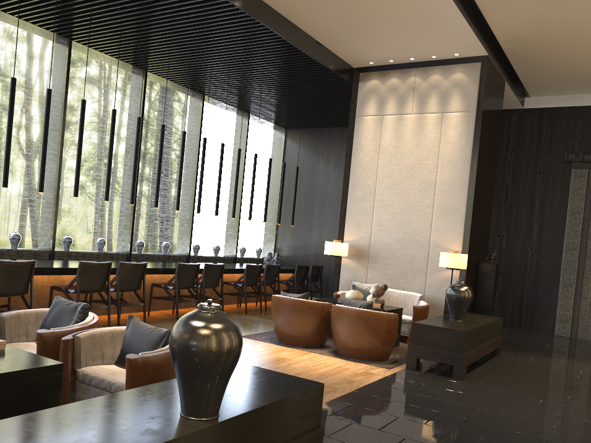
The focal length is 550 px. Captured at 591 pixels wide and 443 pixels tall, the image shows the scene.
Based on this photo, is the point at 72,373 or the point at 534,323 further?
the point at 534,323

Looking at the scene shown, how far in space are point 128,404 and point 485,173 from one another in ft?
23.8

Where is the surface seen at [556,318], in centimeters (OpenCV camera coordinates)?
(474, 177, 993)

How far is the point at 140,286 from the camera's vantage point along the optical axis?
23.3ft

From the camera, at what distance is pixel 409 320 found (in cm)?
756

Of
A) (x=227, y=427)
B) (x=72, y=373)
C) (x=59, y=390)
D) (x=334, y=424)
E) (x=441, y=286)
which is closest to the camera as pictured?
(x=227, y=427)

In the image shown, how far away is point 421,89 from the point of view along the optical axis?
8.50 meters

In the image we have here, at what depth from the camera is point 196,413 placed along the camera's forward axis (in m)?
2.21

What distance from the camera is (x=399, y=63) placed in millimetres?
8697

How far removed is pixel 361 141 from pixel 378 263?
199 cm

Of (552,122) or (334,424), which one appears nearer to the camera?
(334,424)

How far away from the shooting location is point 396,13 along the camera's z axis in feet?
22.7

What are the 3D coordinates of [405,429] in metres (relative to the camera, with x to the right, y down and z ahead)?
(0.80, 1.51, 3.89)

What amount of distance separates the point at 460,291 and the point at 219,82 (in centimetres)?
576

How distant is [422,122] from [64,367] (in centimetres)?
656

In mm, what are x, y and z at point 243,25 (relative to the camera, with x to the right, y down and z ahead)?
(-665, -2484, 7096)

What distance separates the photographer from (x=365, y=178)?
8873 mm

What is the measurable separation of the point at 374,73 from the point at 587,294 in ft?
17.8

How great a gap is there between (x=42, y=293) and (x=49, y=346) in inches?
138

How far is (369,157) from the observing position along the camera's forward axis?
29.1 feet

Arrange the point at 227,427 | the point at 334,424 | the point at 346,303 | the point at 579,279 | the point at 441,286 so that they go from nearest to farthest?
the point at 227,427 → the point at 334,424 → the point at 346,303 → the point at 441,286 → the point at 579,279

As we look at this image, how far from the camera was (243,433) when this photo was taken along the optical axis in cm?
236
